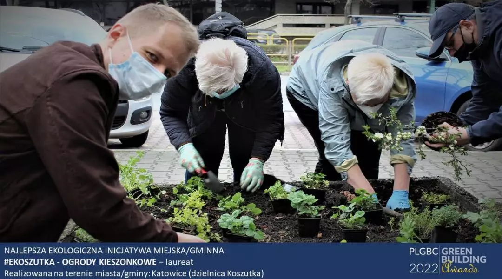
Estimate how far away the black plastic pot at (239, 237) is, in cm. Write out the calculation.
Edges: (224, 235), (257, 241)
True size ≈ 13.8 cm
Size in pixels = √((257 - 224)² + (241 - 235)²) = 34 px
Focal length ≈ 470 px
Depth = focal length · true size / size in pixels = 470 · 13.8 / 34 = 190.8 cm
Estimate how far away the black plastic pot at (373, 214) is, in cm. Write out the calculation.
Edges: (377, 203), (377, 225)
True size ≈ 10.4 cm
Size in pixels = 225 - 203 = 22 px
Depth = focal length · true size / size in pixels = 470 · 10.4 / 22 = 222.2 cm
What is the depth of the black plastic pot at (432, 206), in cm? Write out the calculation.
Edges: (423, 204), (447, 204)
True size ≈ 13.3 cm
Size in pixels = 447 - 423 = 24 px
Depth = focal length · true size / size in pixels = 470 · 13.3 / 24 = 260.5 cm
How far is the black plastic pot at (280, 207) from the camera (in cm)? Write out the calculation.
Edges: (272, 209), (294, 209)
True size ≈ 11.2 cm
Size in pixels = 294 - 272 = 22 px
Depth = focal length · true size / size in pixels = 470 · 11.2 / 22 = 239.3 cm
